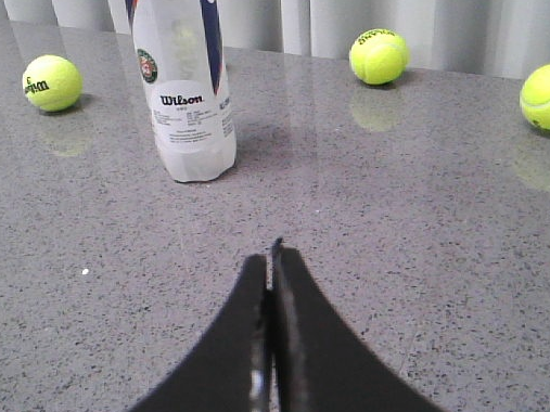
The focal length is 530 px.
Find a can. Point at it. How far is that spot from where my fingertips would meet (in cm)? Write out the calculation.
Where the fingertips would meet: at (277, 292), depth ~ 11.7 cm
Can: at (180, 61), depth ~ 42.1 cm
Ahead = object depth - fingertip depth = 42.1 - 11.7 = 30.4 cm
Right of the fingertips ~ -6.8 cm
Down from the fingertips ~ -9.9 cm
Distance = sqrt(ahead**2 + right**2 + down**2) = sqrt(30.4**2 + (-6.8)**2 + (-9.9)**2) = 32.7 cm
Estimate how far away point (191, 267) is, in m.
0.392
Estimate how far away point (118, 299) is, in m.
0.368
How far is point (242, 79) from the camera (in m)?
0.708
